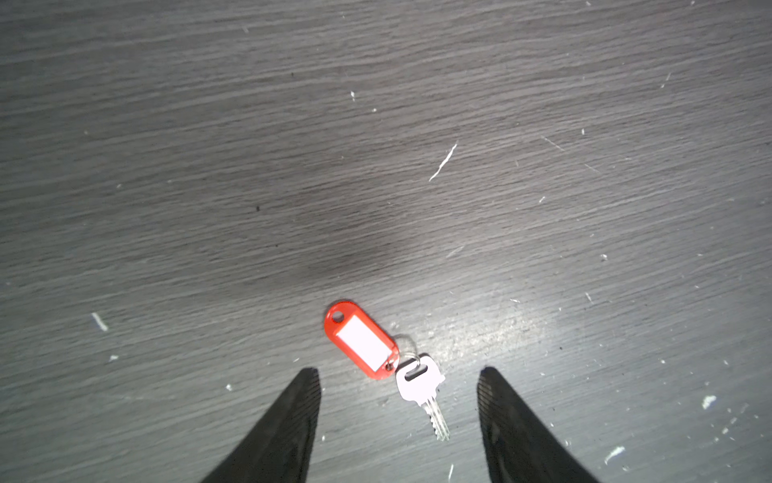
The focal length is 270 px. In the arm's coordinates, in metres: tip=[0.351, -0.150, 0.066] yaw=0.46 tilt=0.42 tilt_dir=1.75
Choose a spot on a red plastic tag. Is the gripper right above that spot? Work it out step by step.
Red plastic tag: pixel (361, 340)
Spot straight below the gripper: (380, 322)
Offset right in the image ~ -0.011 m
Offset up in the image ~ -0.008 m
Image right, in the arm's axes = (cos(yaw), sin(yaw)) = (cos(0.46), sin(0.46)) = (0.896, 0.444)
Image up, in the arm's axes = (-sin(yaw), cos(yaw)) = (-0.444, 0.896)
Move = offset right * image right + offset up * image up = -0.011 * (0.896, 0.444) + (-0.008) * (-0.444, 0.896) = (-0.006, -0.012) m
New position = tip + move = (0.351, -0.150) + (-0.006, -0.012) = (0.345, -0.162) m
Distance to move = sqrt((-0.006)**2 + (-0.012)**2) = 0.013 m
Lined up (within 0.02 m)? 0.013 < 0.02, so yes
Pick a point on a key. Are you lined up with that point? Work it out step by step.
Key: pixel (419, 389)
Spot straight below the gripper: (380, 322)
Offset right in the image ~ 0.022 m
Offset up in the image ~ -0.038 m
Image right, in the arm's axes = (cos(yaw), sin(yaw)) = (cos(0.46), sin(0.46)) = (0.896, 0.444)
Image up, in the arm's axes = (-sin(yaw), cos(yaw)) = (-0.444, 0.896)
Move = offset right * image right + offset up * image up = 0.022 * (0.896, 0.444) + (-0.038) * (-0.444, 0.896) = (0.037, -0.024) m
New position = tip + move = (0.351, -0.150) + (0.037, -0.024) = (0.388, -0.174) m
Distance to move = sqrt(0.037**2 + (-0.024)**2) = 0.044 m
Lined up (within 0.02 m)? 0.044 >= 0.02, so no
